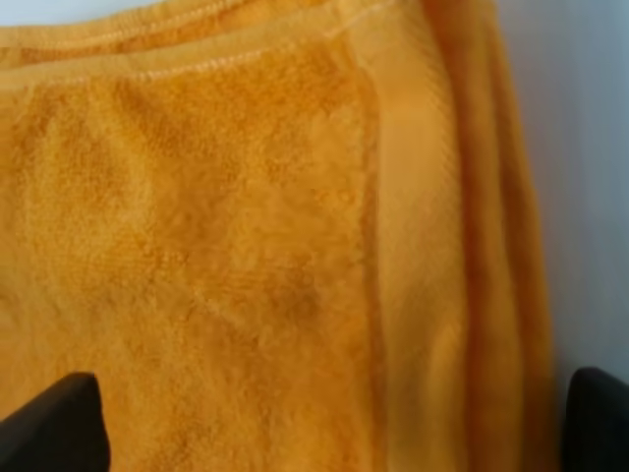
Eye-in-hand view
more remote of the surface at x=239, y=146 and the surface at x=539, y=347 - the surface at x=239, y=146
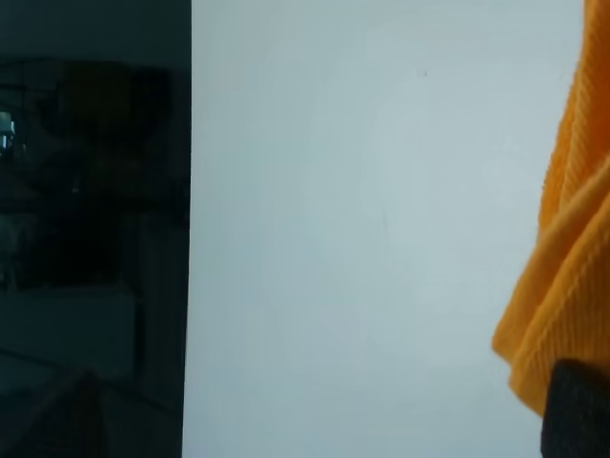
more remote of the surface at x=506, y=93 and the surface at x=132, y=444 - the surface at x=132, y=444
